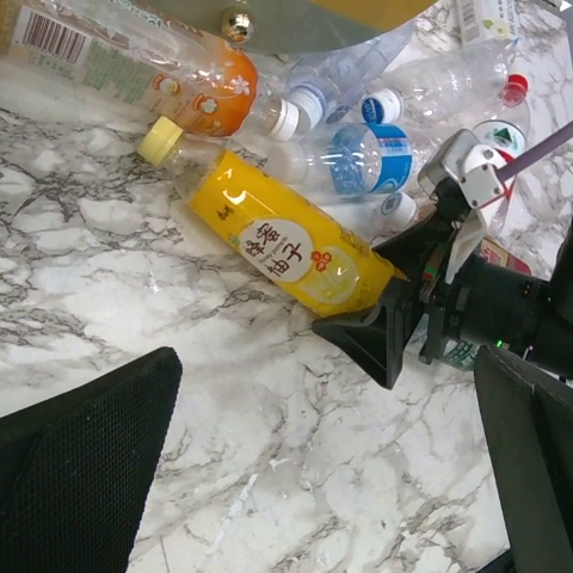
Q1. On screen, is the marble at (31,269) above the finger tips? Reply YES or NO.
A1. YES

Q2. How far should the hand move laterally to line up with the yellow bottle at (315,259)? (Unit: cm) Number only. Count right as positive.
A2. -1.6

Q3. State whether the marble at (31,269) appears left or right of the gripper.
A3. left

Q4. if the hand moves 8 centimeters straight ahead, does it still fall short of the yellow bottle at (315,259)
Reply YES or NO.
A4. YES

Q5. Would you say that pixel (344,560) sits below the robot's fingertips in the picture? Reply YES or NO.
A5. YES

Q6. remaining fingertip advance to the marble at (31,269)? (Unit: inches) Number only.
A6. 5.0

